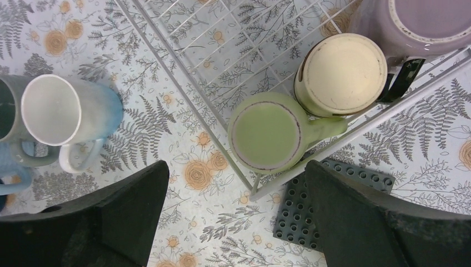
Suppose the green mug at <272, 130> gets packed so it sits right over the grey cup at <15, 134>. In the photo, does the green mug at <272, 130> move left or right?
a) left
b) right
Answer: a) left
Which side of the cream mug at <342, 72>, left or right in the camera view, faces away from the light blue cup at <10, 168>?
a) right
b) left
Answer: a) right
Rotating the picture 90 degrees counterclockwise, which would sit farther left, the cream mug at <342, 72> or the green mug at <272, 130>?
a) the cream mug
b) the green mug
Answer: a) the cream mug
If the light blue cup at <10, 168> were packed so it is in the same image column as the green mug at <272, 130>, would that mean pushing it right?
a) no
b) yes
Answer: b) yes
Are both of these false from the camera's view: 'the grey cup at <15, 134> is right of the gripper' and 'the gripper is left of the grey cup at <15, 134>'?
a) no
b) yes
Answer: b) yes
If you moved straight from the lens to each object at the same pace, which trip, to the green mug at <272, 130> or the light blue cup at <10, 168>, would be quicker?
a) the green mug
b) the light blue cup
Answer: a) the green mug
